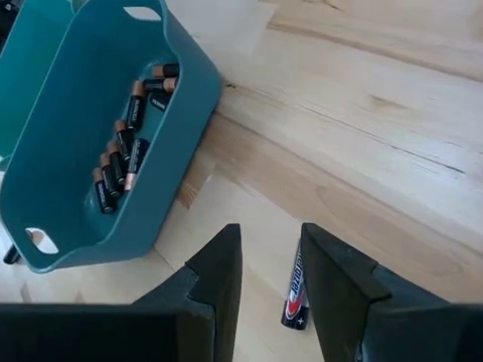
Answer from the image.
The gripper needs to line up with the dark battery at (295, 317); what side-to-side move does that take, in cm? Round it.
2 right
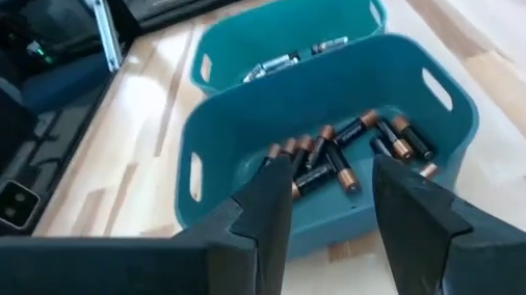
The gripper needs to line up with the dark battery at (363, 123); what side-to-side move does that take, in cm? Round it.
5 right
